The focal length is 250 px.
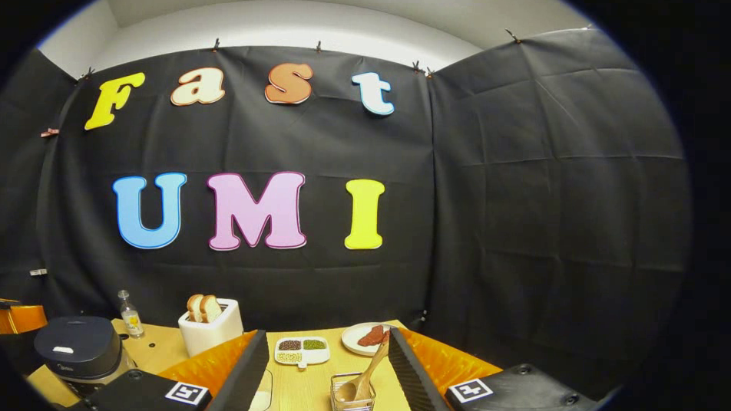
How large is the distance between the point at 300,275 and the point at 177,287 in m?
0.474

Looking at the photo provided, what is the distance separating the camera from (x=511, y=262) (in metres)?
0.781

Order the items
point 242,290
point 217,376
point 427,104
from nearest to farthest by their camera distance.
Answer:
point 217,376 < point 242,290 < point 427,104

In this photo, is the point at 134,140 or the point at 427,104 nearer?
the point at 134,140

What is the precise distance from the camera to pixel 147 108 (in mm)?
624

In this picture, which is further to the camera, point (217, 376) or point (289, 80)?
point (289, 80)

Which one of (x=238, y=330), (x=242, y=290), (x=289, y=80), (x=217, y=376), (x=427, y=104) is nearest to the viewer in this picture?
(x=217, y=376)

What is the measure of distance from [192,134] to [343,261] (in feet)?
2.671

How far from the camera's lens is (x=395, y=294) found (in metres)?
1.003

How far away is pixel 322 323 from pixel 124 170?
1056 millimetres

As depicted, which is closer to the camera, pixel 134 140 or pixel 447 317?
pixel 134 140

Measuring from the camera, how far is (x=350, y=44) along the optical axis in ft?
3.809

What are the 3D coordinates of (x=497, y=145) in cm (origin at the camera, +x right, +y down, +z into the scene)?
(56.4, -29.3, 90.0)

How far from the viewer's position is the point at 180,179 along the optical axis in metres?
0.691

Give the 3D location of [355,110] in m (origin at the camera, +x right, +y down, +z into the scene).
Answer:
(-0.029, -0.487, 1.030)

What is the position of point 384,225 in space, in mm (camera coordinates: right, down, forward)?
(79, 94, 1008)

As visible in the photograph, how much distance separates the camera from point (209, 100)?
0.748 metres

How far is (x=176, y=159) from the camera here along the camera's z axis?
2.261 feet

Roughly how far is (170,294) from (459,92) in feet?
5.415

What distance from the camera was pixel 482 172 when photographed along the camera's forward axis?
956mm

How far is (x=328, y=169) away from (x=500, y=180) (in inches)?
27.14

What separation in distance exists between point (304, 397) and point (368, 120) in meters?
1.149

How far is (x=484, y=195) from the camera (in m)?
0.934
